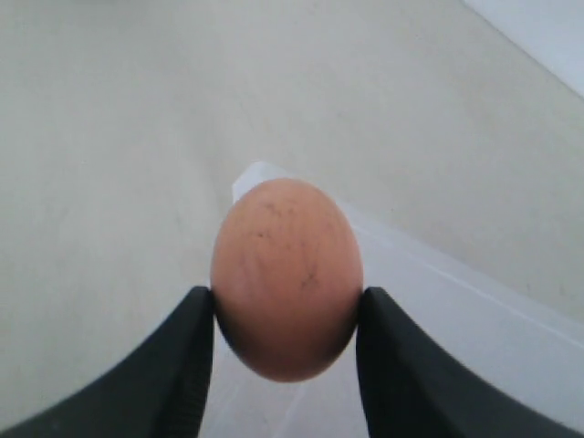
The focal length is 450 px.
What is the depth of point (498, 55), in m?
0.396
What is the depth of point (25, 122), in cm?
29.7
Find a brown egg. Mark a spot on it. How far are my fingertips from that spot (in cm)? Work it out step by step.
Where the fingertips would meet: at (288, 319), depth ≈ 12.0 cm
Brown egg: at (286, 268), depth ≈ 9.9 cm
Ahead = object depth - fingertip depth = 9.9 - 12.0 = -2.1 cm
Right of the fingertips ≈ 0.0 cm
Down from the fingertips ≈ -1.7 cm
Straight-line distance = √(ahead² + right² + down²) = √((-2.1)² + 0.0² + (-1.7)²) = 2.7 cm
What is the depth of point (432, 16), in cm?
43.0
